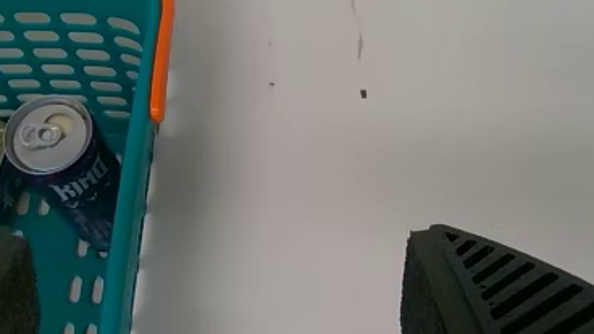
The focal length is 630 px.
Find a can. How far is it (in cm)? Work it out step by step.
Pixel: (55, 144)
Endpoints: (45, 196), (102, 139)
Apparent size = √((102 − 45)² + (196 − 139)²) = 81 px
Physical size ≈ 5.0 cm
Distance from the camera = focal length × physical size ÷ apparent size = 630 × 5.0 ÷ 81 = 38.9 cm
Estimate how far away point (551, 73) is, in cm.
39.5
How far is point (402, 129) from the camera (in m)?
0.385
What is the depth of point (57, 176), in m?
0.374
